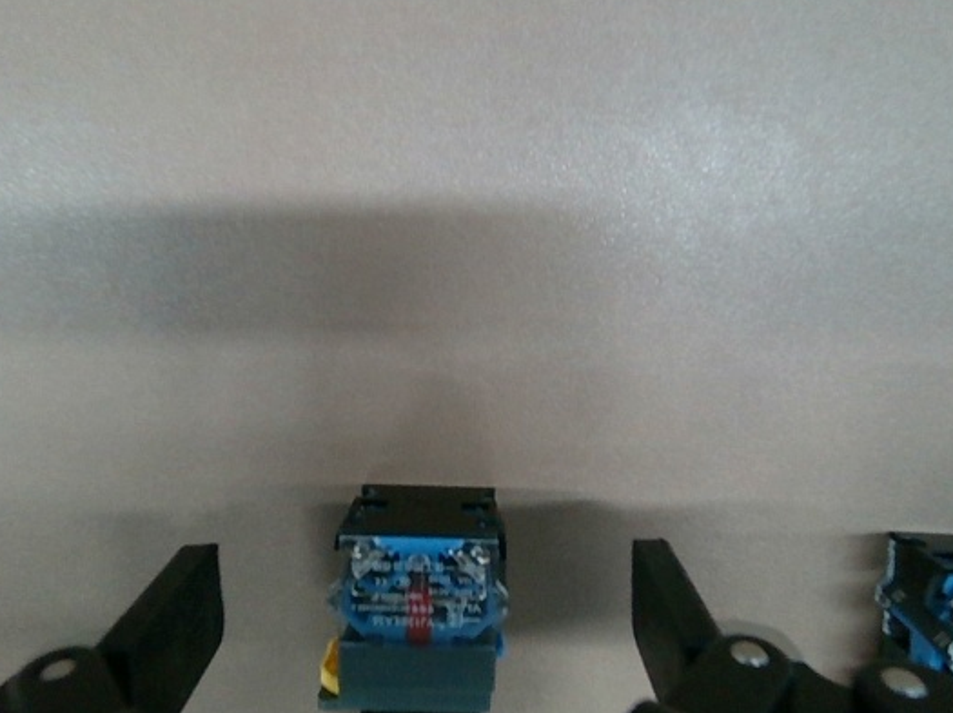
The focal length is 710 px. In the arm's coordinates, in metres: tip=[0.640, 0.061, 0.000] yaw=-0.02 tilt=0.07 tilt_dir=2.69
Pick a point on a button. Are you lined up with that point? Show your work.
Button: at (422, 559)
Going straight down, the gripper lands at: (426, 554)
Gap right in the image ≈ 0.003 m
Gap up in the image ≈ 0.011 m
Image right, in the arm's axes = (cos(yaw), sin(yaw)) = (cos(-0.02), sin(-0.02)) = (1.000, -0.020)
Image up, in the arm's axes = (-sin(yaw), cos(yaw)) = (0.020, 1.000)
Move = gap right × image right + gap up × image up = 0.003 × (1.000, -0.020) + 0.011 × (0.020, 1.000) = (0.003, 0.011) m
New position = tip + move = (0.640, 0.061) + (0.003, 0.011) = (0.643, 0.072) m
Distance to move = √(0.003² + 0.011²) = 0.011 m
Lined up (within 0.02 m)? 0.011 < 0.02, so yes
